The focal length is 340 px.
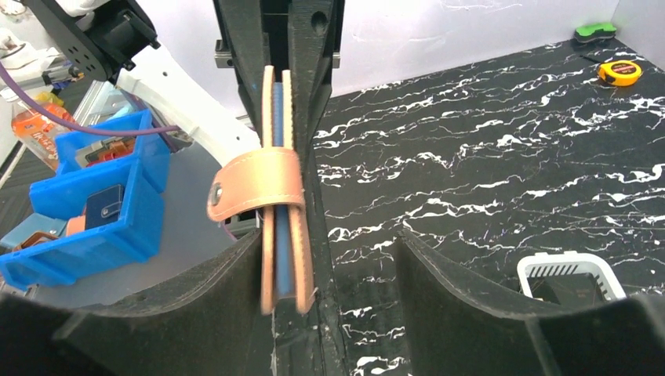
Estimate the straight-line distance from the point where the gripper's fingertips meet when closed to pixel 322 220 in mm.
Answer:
438

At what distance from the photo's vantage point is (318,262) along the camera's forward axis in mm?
540

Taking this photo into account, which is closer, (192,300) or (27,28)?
(192,300)

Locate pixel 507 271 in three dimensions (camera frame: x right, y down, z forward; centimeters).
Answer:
(24.4, 11.2, 47.3)

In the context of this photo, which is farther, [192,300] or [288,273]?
[288,273]

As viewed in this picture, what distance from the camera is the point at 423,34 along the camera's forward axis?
72.6 cm

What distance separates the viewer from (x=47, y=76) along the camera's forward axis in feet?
3.446

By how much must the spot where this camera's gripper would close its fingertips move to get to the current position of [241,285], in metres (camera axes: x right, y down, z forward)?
(-0.027, 0.011, -0.041)

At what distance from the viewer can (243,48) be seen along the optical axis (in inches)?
6.40

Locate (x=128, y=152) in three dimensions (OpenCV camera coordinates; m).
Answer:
(-0.418, -0.080, 0.689)

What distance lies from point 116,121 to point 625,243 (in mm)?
912

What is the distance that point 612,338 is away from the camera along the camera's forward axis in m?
0.037

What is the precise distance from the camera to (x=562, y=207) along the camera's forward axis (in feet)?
1.700

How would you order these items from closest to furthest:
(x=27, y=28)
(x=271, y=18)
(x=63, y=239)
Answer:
(x=271, y=18)
(x=63, y=239)
(x=27, y=28)

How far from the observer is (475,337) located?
0.210 feet

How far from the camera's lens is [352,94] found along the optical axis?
0.794 meters

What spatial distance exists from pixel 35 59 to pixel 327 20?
53.10 inches

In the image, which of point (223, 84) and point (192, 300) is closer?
point (192, 300)

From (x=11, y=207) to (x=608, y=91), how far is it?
270.3 centimetres

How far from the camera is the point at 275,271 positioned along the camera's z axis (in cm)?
12.5

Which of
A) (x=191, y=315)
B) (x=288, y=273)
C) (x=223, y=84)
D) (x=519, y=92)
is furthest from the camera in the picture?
(x=223, y=84)

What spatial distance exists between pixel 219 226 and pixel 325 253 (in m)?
0.210

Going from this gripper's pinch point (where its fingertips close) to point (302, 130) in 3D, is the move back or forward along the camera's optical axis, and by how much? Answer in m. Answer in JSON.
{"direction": "forward", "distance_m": 0.024}

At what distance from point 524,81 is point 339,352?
0.653m

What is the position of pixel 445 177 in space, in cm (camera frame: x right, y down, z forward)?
(19.7, -2.5, 59.5)

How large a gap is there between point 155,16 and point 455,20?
0.593 metres

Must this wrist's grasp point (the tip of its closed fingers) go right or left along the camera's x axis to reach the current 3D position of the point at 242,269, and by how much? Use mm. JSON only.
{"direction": "left", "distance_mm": 27}
